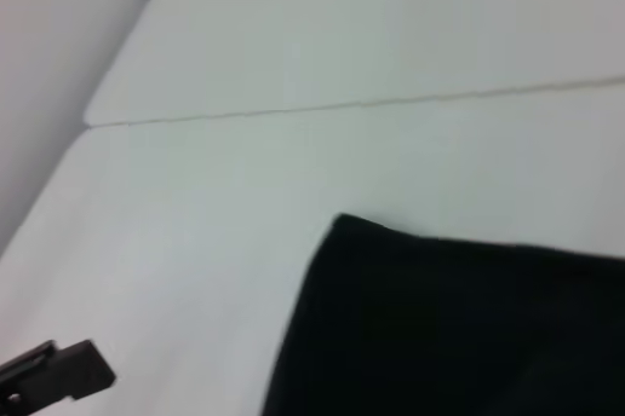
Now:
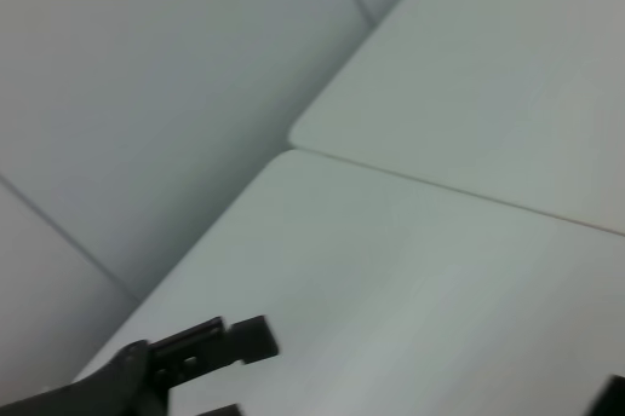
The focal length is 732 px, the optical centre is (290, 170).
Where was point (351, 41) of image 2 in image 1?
[131, 19]
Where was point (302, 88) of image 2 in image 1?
[92, 73]
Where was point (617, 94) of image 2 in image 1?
out of view
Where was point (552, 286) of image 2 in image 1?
[293, 164]
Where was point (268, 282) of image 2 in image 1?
[75, 249]
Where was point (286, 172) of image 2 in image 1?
[85, 149]
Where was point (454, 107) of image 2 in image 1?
[214, 47]
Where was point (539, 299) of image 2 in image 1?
[284, 179]
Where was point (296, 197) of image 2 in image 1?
[94, 168]
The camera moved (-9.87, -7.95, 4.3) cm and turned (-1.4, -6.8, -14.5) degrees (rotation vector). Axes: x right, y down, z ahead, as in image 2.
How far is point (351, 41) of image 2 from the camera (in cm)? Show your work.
Same point in image 1: (131, 19)
Lens distortion: small
With the camera's turn undone = (131, 19) rotated by (1.4, 6.8, 14.5) degrees = (263, -21)
Shift in x = 263 − 351 = -88 px
Pixels from centre = 263 − 290 = -27 px
Depth = (focal length × move right − pixels from centre × move ahead) ÷ shift = (732 × (-9.87) − (-27) × 4.3) ÷ (-88) = (-7224.84 − (-116.1)) ÷ (-88) = -7108.74 ÷ (-88) = 80.8 cm
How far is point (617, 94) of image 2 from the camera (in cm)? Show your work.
Same point in image 1: out of view, so can't triangulate
Depth by eye ≈ 53.7 cm
